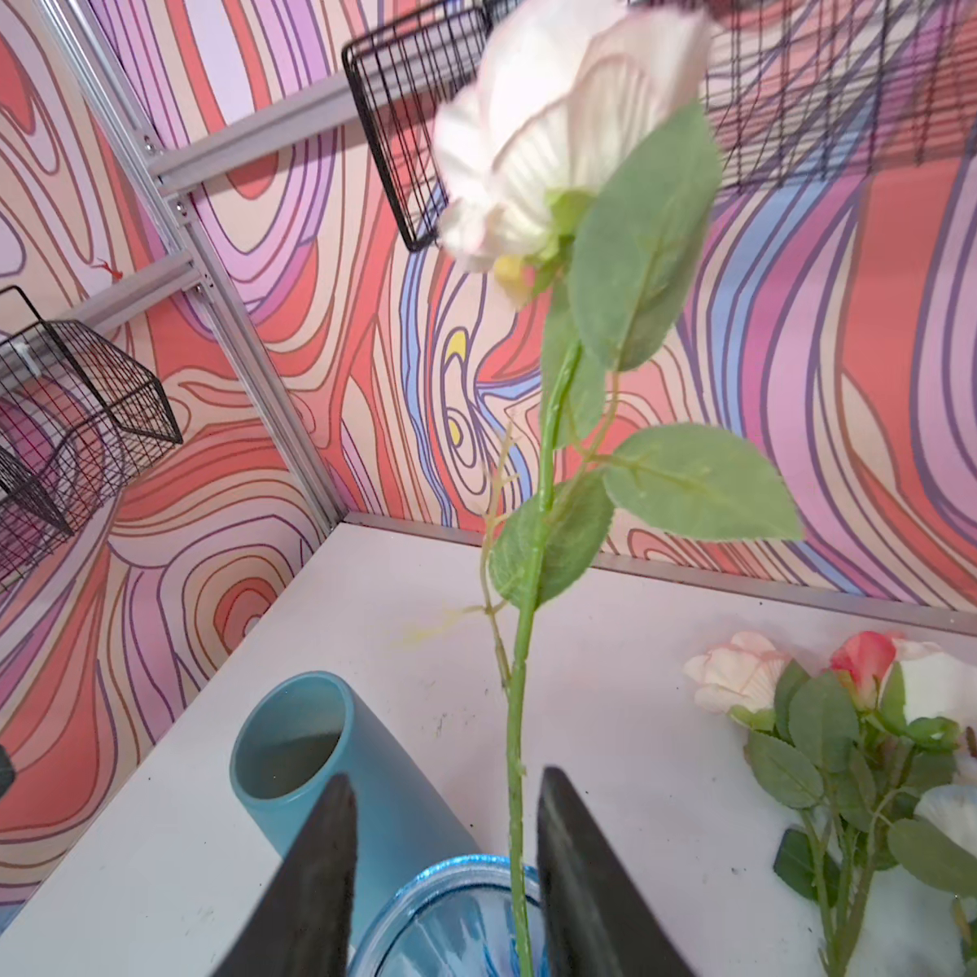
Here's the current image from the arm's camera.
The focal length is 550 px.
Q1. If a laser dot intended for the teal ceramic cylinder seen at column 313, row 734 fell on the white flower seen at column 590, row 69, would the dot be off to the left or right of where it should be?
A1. Right.

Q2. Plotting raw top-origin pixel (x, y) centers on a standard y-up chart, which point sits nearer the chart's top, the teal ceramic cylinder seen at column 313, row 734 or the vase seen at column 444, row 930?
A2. The vase.

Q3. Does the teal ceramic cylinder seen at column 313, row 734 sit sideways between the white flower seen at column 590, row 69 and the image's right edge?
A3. No.

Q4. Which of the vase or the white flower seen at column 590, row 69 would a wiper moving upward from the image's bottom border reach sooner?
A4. The vase.

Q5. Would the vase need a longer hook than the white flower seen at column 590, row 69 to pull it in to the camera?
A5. Yes.

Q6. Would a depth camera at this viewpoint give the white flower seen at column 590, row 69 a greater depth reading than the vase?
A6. No.

